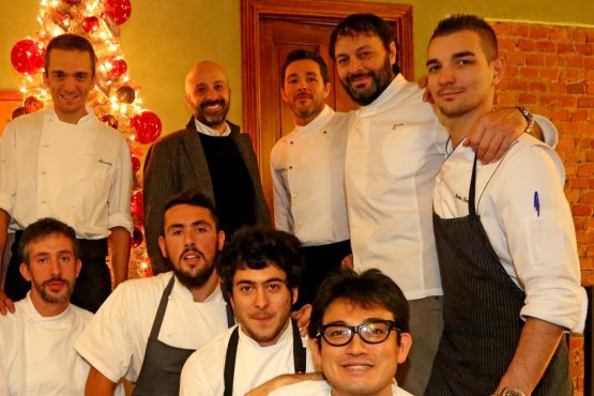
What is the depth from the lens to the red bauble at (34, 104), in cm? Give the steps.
Opposite edges: (23, 104), (43, 104)
Real size across the view ≈ 10.1 cm
Apparent size = 43 - 23 = 20 px
Focal length ≈ 850 px
Depth = focal length · real size / apparent size = 850 · 10.1 / 20 = 429.2 cm
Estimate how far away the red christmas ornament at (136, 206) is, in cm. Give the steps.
Opposite edges: (137, 189), (137, 224)
Real size across the view ≈ 18.9 cm
Apparent size = 224 - 189 = 35 px
Depth = focal length · real size / apparent size = 850 · 18.9 / 35 = 459.0 cm
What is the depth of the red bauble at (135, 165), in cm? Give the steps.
Opposite edges: (133, 155), (136, 172)
Real size across the view ≈ 9.6 cm
Apparent size = √((136 - 133)² + (172 - 155)²) = 17 px
Depth = focal length · real size / apparent size = 850 · 9.6 / 17 = 480.0 cm
